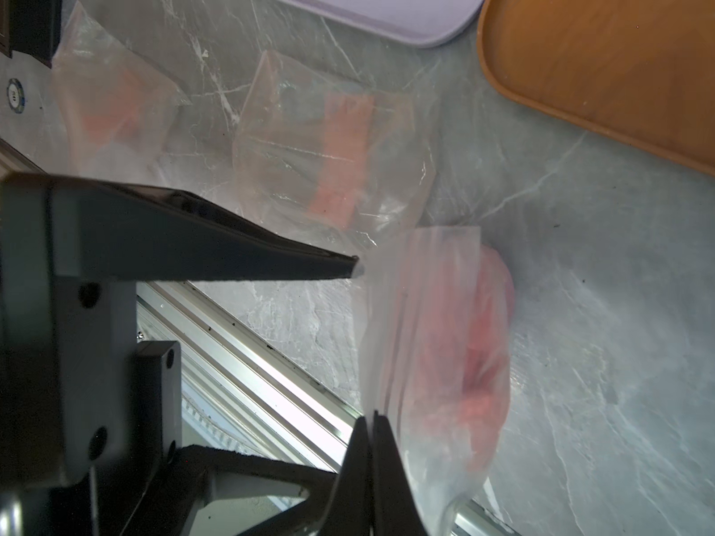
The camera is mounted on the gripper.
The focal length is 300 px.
Please tell me whether the spot at (154, 480) or the spot at (183, 448) is farther from the camera. Answer: The spot at (183, 448)
Is the separation between the spot at (697, 42) and the camera under 100 mm? Answer: No
Does the spot at (684, 475) sit beyond the 79 mm mark from the camera? Answer: Yes
Could you check if the spot at (334, 516) is closer to the camera than 100 mm? Answer: Yes
